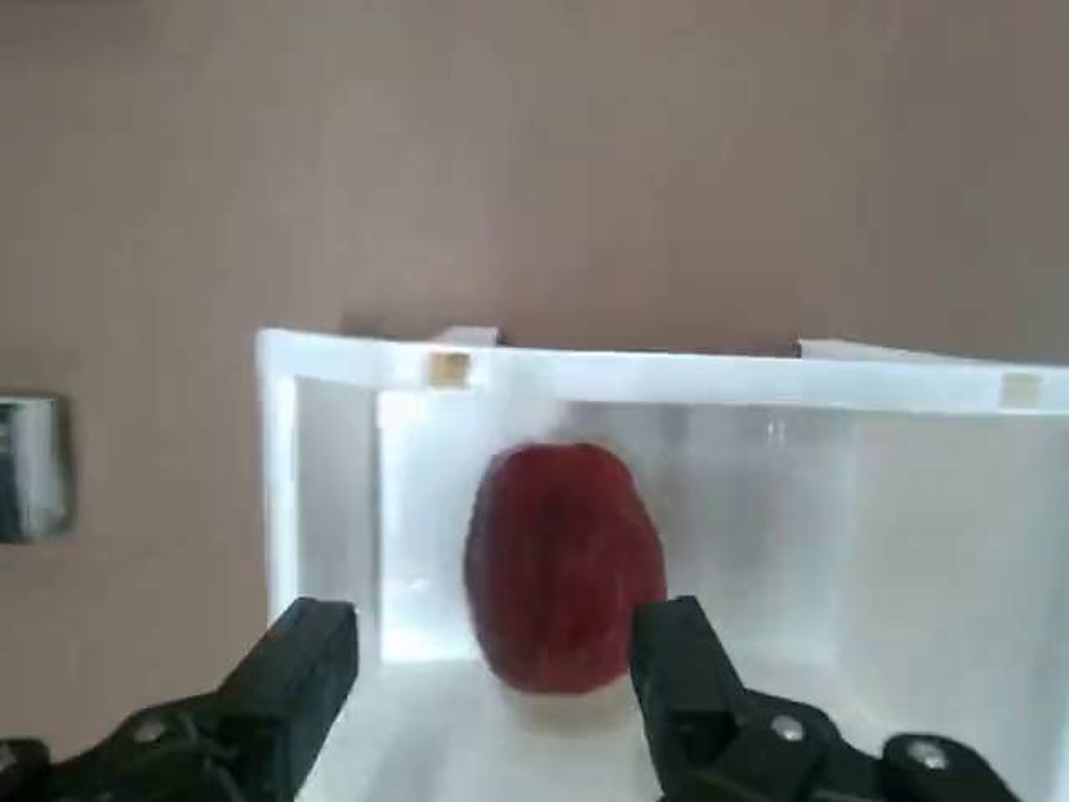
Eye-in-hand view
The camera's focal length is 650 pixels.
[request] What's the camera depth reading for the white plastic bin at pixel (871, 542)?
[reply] Looks like 27 centimetres.
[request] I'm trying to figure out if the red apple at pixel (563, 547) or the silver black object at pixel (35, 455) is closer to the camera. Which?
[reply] Pretty sure it's the red apple.
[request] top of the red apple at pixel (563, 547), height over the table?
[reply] Its top is 7 centimetres up.
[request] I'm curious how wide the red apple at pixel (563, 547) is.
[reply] 7 centimetres
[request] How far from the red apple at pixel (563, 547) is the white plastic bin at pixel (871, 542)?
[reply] I'd say 15 centimetres.
